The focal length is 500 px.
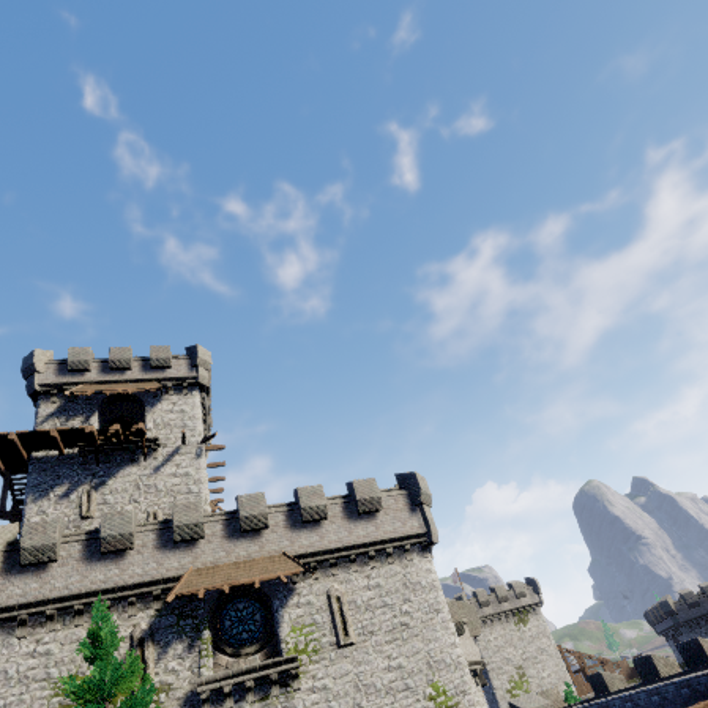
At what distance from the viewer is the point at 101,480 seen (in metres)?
30.4

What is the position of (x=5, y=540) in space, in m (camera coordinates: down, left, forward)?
(8.25, 15.02, 21.80)

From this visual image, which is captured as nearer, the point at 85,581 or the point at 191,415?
the point at 85,581

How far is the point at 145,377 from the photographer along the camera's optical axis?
117ft

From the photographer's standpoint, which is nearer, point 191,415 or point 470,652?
point 470,652

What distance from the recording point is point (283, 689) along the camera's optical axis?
20080 millimetres

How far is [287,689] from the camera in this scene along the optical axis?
2012 cm

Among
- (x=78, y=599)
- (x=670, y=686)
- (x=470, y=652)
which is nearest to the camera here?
(x=670, y=686)

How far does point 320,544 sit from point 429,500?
6863 mm

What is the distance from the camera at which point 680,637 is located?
187 feet

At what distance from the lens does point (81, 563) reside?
21.7 m

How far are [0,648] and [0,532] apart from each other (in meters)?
4.77

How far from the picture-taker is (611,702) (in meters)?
18.0

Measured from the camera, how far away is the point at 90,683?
15490 millimetres

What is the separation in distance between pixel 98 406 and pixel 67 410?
1.81m

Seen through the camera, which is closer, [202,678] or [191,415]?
[202,678]

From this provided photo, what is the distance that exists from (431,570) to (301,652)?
7631 mm

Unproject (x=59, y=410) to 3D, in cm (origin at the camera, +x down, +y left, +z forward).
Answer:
(399, 1885, 3306)

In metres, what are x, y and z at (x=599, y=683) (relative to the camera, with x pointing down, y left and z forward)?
(17.26, -12.77, 24.02)

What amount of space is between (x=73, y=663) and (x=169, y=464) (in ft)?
44.5

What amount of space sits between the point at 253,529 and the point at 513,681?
4435cm

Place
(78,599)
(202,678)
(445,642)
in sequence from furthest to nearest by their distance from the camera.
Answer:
(445,642), (78,599), (202,678)

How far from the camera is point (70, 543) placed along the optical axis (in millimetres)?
22199
